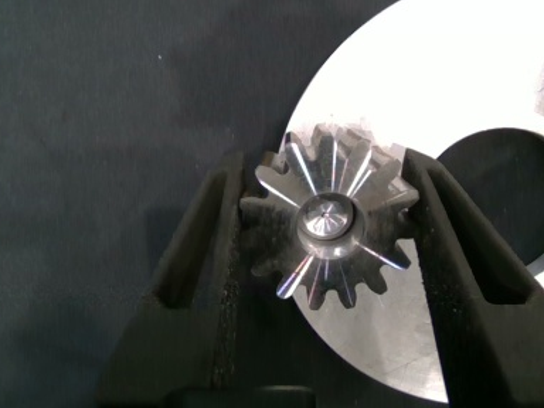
What is the distance between the camera and the round silver metal plate seen at (442, 74)?
130 millimeters
What is the distance between the camera and the spot at pixel (166, 112)?
147 millimeters
Of the two, the spot at pixel (38, 156) and the spot at pixel (340, 291), which is closest to the camera?
The spot at pixel (340, 291)
Who's farther from the camera here, the spot at pixel (94, 17) or the spot at pixel (27, 240)?
The spot at pixel (27, 240)
Could you check if the spot at pixel (68, 200) is closer to the camera than 70 millimeters? Write 1 for yes and 0 for no.
0
Compute the depth of the spot at pixel (301, 320) in camera coordinates.
162 millimeters
